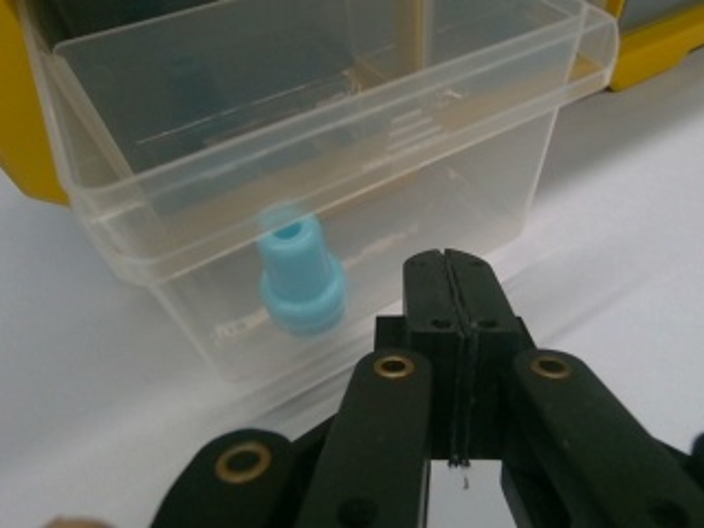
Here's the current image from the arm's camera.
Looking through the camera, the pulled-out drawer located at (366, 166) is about 9.3cm away.
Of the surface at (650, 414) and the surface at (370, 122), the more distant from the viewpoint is the surface at (650, 414).
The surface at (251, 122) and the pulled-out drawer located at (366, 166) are 9.6cm apart.
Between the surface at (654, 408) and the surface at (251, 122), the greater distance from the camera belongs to the surface at (251, 122).
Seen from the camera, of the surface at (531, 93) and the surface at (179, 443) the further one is the surface at (179, 443).
